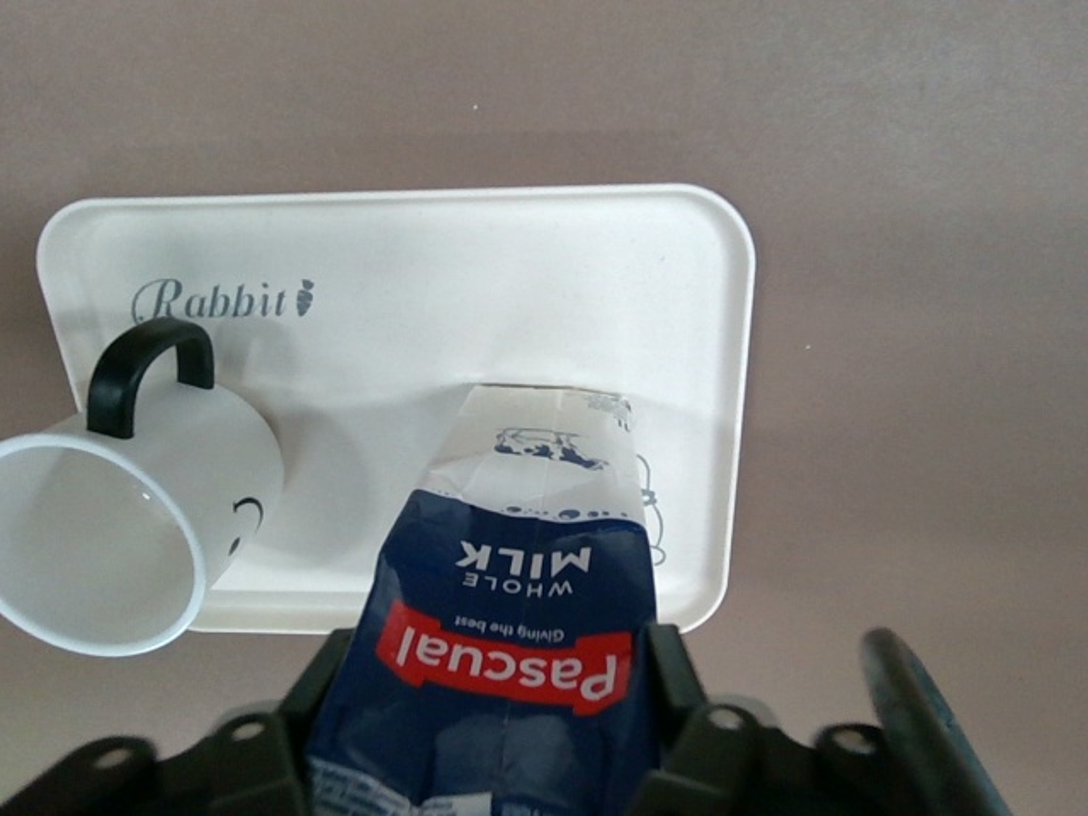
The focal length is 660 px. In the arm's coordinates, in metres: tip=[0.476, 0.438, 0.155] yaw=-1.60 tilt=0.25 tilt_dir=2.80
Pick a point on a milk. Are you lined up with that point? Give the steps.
Milk: at (510, 577)
Spot straight below the gripper: (546, 422)
Gap right in the image ≈ 0.003 m
Gap up in the image ≈ 0.027 m (measured in the arm's xy plane; from this camera angle, the point appears below the landing spot)
Image right, in the arm's axes = (cos(yaw), sin(yaw)) = (cos(-1.60), sin(-1.60)) = (-0.029, -1.000)
Image up, in the arm's axes = (-sin(yaw), cos(yaw)) = (1.000, -0.029)
Move = gap right * image right + gap up * image up = 0.003 * (-0.029, -1.000) + 0.027 * (1.000, -0.029) = (0.027, -0.004) m
Target = tip + move = (0.476, 0.438) + (0.027, -0.004) = (0.503, 0.434) m
Distance to move = sqrt(0.027^2 + (-0.004)^2) = 0.027 m
Lined up (within 0.02 m)? 0.027 >= 0.02, so no
